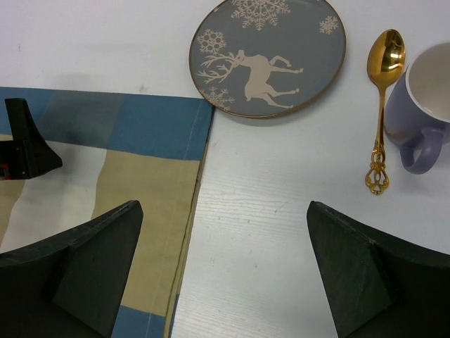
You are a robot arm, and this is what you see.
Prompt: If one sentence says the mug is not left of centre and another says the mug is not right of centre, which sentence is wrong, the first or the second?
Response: The second

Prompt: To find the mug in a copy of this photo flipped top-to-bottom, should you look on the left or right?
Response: Right

